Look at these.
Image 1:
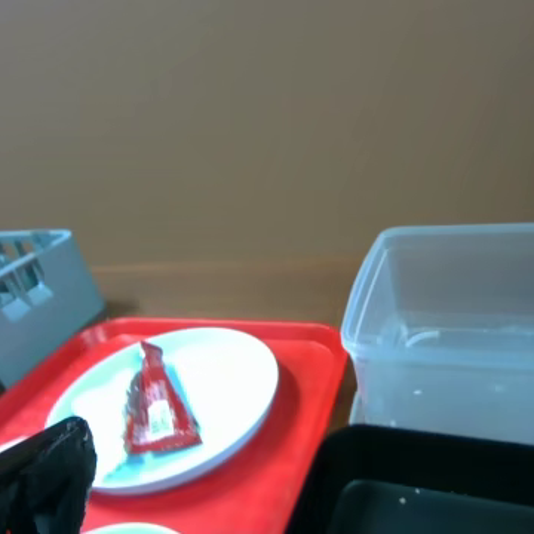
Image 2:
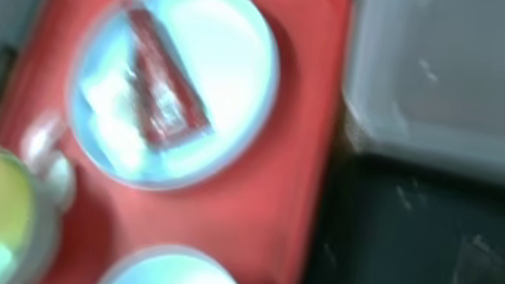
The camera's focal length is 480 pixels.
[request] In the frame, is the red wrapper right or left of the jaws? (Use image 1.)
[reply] left
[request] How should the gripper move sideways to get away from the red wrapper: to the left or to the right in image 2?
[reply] right
